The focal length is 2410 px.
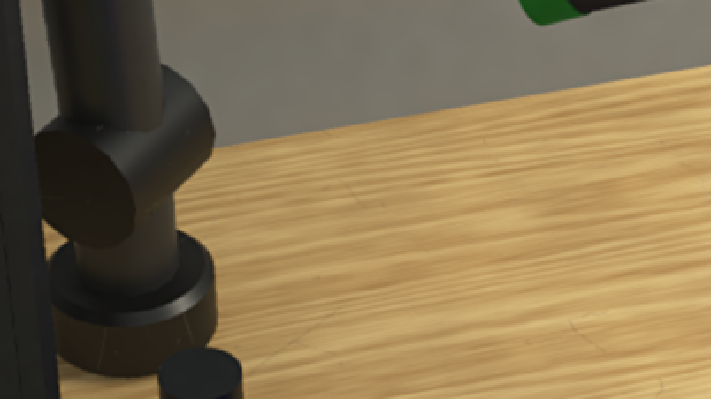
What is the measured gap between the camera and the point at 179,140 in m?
0.990

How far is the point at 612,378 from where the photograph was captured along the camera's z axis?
1025 millimetres

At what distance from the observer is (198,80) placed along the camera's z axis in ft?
4.088

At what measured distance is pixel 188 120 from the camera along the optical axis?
99.5 centimetres

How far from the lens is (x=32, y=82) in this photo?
1219 millimetres

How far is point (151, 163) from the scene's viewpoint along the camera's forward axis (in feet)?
3.197

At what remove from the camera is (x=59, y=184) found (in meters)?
0.983
